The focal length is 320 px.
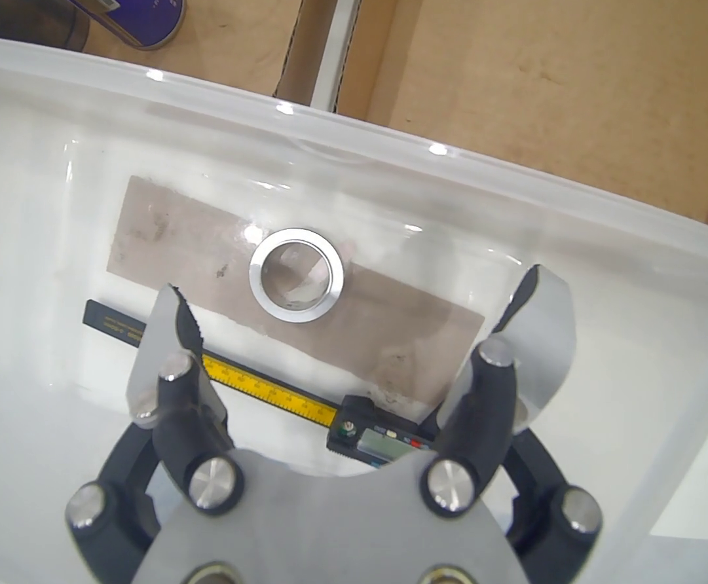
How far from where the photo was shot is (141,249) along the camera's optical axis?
172 mm

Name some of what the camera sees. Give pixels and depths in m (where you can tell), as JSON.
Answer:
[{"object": "bin", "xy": [509, 182], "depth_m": 0.075}, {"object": "metal ring", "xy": [296, 274]}]

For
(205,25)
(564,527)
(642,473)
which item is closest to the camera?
(564,527)

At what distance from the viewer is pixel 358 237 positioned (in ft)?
0.557

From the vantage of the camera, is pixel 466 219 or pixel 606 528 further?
pixel 606 528

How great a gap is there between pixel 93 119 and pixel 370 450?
0.243m

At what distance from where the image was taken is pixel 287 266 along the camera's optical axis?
173mm

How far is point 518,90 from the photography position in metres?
0.154

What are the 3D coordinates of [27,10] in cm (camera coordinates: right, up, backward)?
(-15.1, 13.0, -11.2)

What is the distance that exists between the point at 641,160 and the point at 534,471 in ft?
0.582

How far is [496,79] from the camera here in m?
0.152

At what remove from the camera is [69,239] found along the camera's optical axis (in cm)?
17.1

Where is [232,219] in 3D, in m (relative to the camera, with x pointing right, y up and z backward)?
(-0.067, 0.040, -0.167)

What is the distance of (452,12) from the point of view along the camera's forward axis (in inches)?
5.73

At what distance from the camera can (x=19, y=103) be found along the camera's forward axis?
15.4 centimetres

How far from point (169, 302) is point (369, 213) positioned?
0.353 ft

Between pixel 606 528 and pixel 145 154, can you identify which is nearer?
pixel 145 154

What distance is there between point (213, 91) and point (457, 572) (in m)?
0.107
